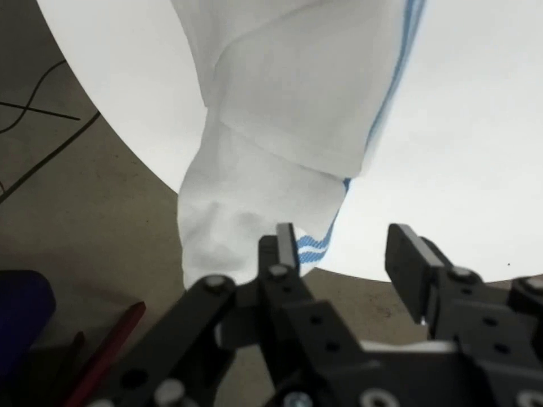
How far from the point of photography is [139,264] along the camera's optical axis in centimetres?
141.9

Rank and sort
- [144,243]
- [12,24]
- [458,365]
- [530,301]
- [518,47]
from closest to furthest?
[458,365]
[530,301]
[518,47]
[12,24]
[144,243]

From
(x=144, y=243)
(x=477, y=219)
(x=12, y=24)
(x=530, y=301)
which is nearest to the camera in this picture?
(x=530, y=301)

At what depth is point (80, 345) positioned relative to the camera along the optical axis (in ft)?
4.996

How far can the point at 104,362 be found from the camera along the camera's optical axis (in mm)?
1261

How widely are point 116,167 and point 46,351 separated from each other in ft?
2.795

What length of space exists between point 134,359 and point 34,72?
1.360m

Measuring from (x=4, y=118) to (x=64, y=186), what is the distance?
26.4 centimetres

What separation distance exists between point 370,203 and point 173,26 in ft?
0.987

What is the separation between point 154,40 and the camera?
0.447 metres

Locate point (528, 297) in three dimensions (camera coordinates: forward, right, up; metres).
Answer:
(0.119, 0.073, -0.027)

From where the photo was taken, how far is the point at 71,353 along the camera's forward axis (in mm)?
1494

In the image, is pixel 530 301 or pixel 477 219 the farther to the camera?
pixel 477 219

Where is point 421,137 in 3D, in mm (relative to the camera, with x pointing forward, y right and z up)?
(471, 169, 74)

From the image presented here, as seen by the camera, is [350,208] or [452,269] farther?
[350,208]

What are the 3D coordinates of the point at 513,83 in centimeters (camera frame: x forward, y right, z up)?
(44.1, 25.5, 12.7)

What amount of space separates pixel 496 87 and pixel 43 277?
1516 mm

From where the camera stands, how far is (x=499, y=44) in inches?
16.80

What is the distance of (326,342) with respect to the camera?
0.090 m

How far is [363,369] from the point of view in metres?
0.079

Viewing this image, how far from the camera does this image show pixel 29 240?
1.412 m

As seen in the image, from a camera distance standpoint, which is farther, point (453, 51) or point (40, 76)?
point (40, 76)

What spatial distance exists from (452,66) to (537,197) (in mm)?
192
